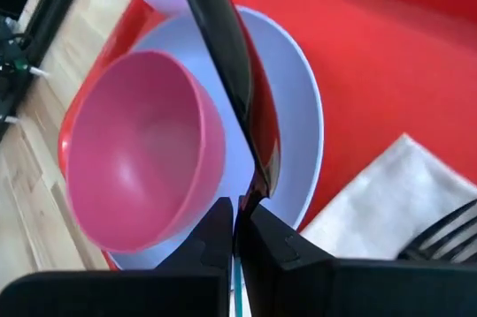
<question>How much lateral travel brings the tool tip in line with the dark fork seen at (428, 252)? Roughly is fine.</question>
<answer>Right by 12 cm</answer>
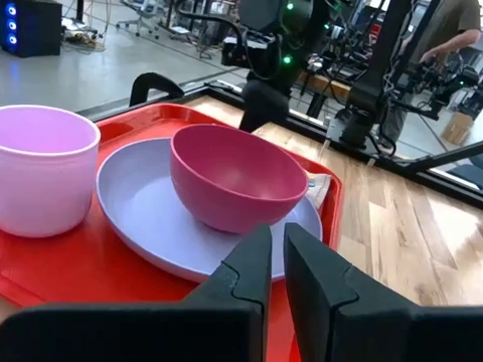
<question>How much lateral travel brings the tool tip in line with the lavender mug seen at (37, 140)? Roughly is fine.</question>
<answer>Left by 21 cm</answer>
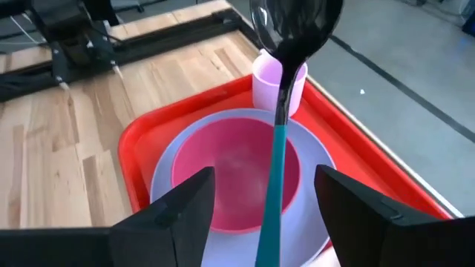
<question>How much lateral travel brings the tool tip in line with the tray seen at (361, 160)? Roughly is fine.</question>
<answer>Right by 18 cm</answer>
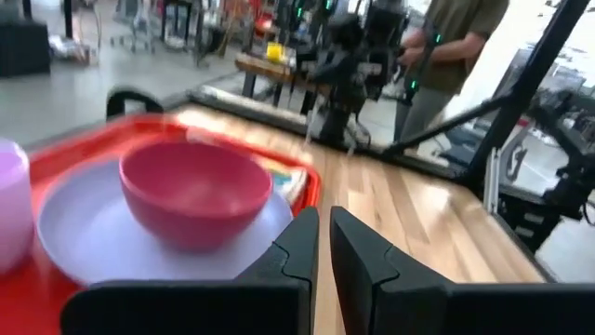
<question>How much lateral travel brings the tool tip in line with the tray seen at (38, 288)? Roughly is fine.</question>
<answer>Left by 22 cm</answer>
